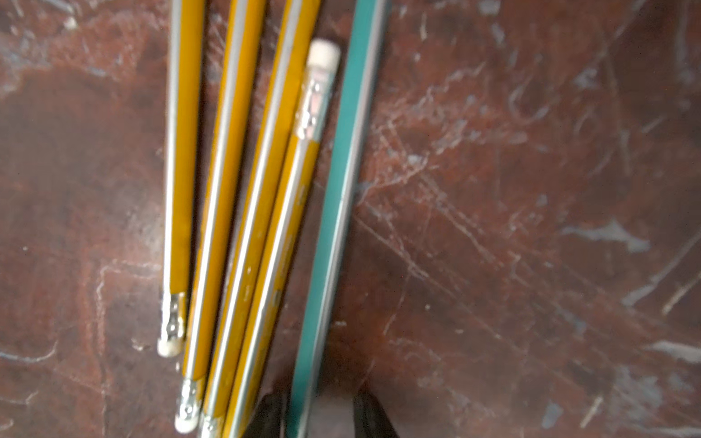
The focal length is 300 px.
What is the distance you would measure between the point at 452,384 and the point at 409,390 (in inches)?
0.50

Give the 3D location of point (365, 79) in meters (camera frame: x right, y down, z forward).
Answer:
(0.003, -0.030, 0.074)

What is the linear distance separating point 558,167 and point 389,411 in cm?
8.0

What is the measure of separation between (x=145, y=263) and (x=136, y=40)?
0.06m

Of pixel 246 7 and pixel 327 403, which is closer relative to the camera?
pixel 246 7

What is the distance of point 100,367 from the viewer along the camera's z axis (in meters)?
0.09

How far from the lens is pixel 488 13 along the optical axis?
0.243 ft

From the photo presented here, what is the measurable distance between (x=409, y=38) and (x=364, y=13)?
1.1 cm

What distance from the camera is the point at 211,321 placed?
3.28 inches

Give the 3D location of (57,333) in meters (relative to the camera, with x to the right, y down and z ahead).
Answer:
(-0.093, 0.034, 0.086)

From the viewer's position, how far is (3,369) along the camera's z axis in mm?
88

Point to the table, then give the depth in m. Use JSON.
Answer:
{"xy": [550, 193], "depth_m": 0.083}

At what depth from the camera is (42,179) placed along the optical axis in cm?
7.6

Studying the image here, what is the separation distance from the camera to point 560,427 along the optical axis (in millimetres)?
99

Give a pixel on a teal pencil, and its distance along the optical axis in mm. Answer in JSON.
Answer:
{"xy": [335, 222], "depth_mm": 80}

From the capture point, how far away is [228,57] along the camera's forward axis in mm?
70

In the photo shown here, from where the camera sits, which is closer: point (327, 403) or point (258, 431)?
point (258, 431)

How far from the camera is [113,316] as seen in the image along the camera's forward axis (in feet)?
0.28
